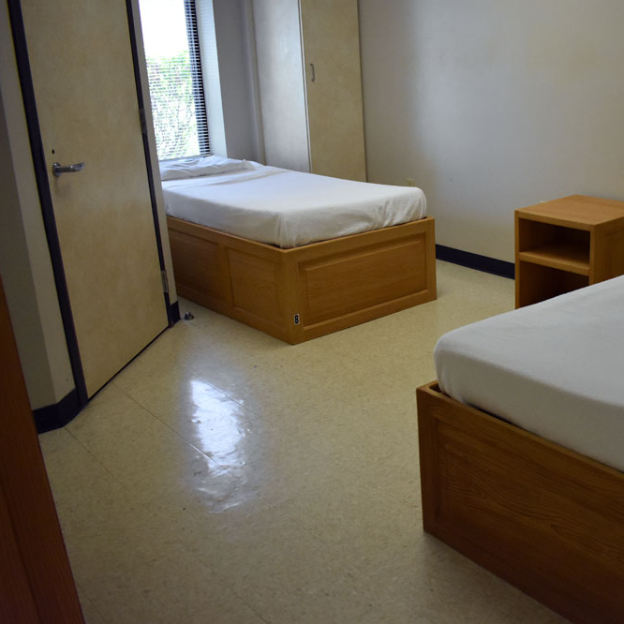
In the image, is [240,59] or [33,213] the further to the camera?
[240,59]

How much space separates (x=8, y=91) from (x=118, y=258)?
0.91 m

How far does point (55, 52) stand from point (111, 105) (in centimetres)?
43

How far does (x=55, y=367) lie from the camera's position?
277 centimetres

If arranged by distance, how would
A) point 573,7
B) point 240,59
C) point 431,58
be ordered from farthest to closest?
1. point 240,59
2. point 431,58
3. point 573,7

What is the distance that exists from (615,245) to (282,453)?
1811mm

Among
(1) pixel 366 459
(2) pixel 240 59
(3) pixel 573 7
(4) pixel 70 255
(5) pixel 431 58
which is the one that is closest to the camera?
(1) pixel 366 459

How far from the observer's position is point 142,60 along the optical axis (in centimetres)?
349

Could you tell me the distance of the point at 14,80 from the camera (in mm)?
2544

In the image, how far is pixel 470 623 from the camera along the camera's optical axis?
1.69 meters

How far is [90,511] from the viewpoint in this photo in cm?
224

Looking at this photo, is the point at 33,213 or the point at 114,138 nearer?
the point at 33,213

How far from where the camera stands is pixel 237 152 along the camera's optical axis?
544 centimetres

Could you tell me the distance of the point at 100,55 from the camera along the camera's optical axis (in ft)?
10.2

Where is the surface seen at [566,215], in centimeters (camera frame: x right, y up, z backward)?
(114, 43, -331)

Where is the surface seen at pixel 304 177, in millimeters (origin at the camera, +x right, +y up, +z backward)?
(-49, 820, -4501)

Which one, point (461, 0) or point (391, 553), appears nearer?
point (391, 553)

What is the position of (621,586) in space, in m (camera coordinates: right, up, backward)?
(0.64, -0.57, -1.52)

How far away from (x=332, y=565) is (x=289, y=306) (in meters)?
1.66

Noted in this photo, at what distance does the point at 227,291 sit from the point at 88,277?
100 centimetres

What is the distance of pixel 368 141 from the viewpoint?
16.4ft

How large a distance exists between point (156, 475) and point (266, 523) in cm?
49

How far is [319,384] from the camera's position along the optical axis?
3.00m
